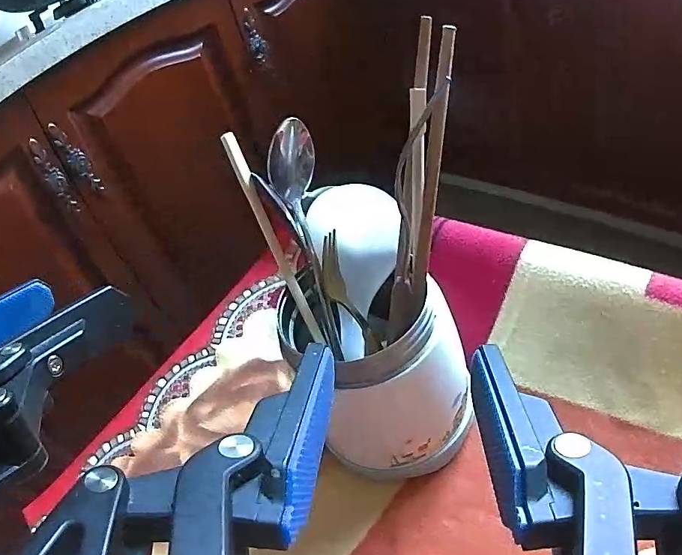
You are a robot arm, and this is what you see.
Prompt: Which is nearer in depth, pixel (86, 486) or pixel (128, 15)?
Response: Pixel (86, 486)

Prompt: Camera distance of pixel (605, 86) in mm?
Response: 746 millimetres

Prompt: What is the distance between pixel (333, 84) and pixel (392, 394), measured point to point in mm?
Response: 906 millimetres

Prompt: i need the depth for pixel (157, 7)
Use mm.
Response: 598 millimetres

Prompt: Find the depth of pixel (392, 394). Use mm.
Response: 217 millimetres

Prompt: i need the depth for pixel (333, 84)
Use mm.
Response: 979 millimetres

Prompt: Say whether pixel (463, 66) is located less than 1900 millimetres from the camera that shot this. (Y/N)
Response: Y

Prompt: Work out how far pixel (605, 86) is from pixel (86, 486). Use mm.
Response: 971 millimetres

